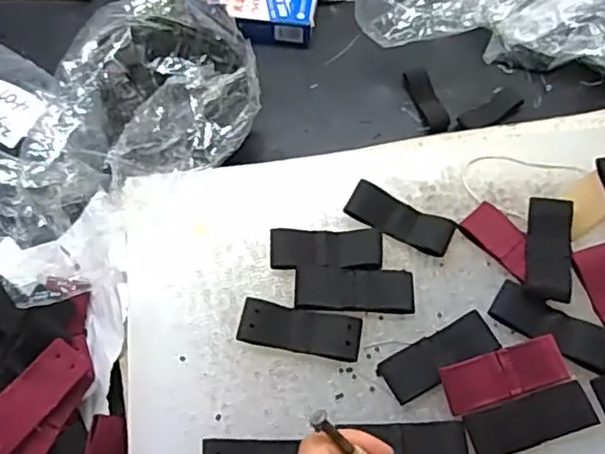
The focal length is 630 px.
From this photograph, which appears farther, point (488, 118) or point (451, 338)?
point (488, 118)

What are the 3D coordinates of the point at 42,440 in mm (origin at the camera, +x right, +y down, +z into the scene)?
(-140, 115, 339)

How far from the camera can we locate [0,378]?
0.339m

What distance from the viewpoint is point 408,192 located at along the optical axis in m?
0.400

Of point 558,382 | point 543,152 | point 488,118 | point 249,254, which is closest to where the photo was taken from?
point 558,382

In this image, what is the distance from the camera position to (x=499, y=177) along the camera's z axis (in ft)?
1.334

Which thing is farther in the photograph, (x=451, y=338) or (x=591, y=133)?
(x=591, y=133)

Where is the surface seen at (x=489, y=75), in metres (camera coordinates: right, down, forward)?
(0.152, -0.123, 0.509)

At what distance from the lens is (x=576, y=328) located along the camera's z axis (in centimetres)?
35.4

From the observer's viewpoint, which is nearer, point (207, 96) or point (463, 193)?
point (207, 96)

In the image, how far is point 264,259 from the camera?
0.376 meters

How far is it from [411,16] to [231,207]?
22.7cm

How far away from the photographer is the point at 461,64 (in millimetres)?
517

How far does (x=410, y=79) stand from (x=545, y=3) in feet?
0.394

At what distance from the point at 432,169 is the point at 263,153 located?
130 millimetres

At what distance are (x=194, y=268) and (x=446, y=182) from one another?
0.168m

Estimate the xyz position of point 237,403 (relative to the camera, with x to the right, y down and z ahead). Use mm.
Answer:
(-34, 94, 336)

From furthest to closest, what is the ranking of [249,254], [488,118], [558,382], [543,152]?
[488,118] → [543,152] → [249,254] → [558,382]

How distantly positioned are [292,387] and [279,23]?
11.79 inches

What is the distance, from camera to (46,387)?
1.123 ft

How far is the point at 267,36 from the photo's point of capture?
512 mm

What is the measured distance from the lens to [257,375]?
0.344 meters

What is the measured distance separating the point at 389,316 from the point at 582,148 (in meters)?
0.181
